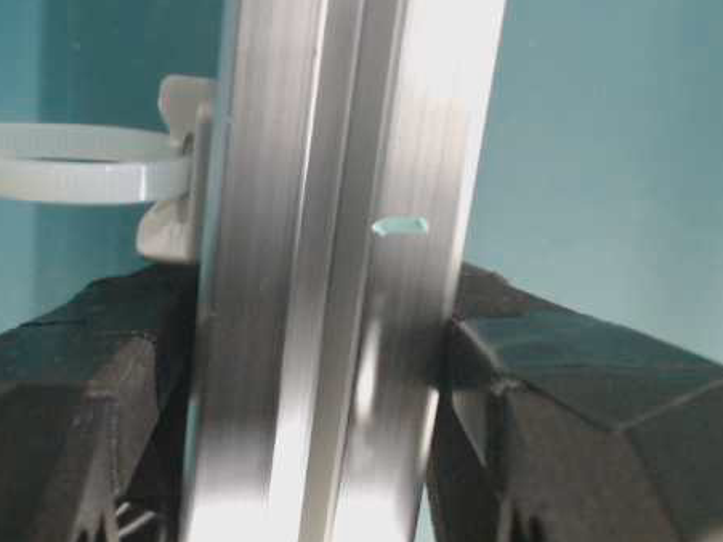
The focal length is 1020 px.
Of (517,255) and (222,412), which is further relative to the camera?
(517,255)

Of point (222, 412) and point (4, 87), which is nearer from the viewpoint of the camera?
point (222, 412)

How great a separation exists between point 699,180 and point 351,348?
0.15 metres

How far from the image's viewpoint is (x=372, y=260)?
0.382 feet

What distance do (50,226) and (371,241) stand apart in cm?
13.4

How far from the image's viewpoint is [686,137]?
0.23m

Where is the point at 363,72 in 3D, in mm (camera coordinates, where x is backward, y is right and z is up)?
(-111, 0, 22)

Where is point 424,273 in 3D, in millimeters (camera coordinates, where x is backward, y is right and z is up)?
(-118, 7, 0)

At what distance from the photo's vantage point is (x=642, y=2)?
22.5cm

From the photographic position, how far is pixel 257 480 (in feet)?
0.40

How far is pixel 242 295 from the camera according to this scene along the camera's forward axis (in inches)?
4.52

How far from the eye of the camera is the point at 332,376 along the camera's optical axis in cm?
12.0

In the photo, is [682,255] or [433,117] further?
[682,255]

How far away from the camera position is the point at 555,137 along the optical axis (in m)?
0.23

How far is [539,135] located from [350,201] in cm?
12.7

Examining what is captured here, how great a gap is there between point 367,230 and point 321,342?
14 mm

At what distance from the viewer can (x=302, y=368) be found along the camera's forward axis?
0.12 meters

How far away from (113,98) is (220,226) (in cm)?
11.9

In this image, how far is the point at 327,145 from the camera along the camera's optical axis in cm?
11.3

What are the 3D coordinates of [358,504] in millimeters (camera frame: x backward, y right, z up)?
(-124, 0, -28)
